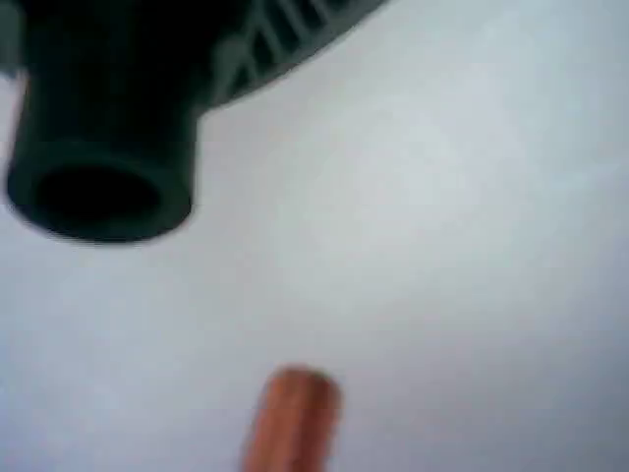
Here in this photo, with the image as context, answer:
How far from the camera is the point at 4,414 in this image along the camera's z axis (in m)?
0.20

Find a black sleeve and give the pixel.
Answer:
(103, 147)
